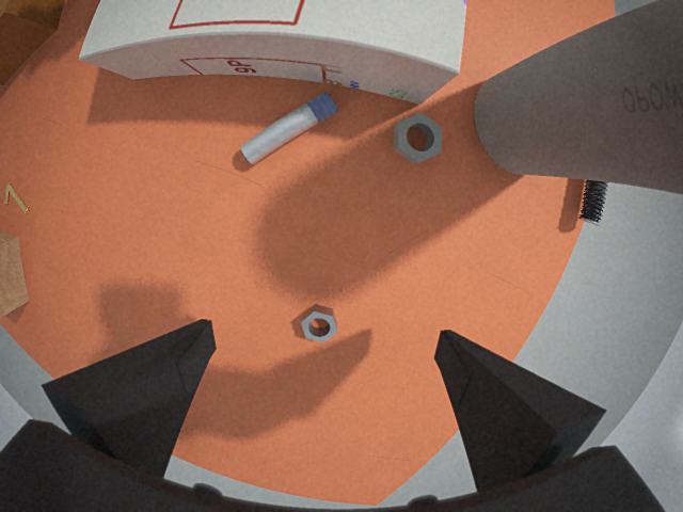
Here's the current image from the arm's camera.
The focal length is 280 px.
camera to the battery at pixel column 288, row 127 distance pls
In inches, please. 4.1in
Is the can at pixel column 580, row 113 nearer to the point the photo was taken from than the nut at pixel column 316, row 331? yes
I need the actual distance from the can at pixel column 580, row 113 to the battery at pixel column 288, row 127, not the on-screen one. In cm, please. 10.4cm
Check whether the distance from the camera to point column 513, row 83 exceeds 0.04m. yes
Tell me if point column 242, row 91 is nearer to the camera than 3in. no
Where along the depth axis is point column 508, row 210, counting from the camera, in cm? 12.5cm
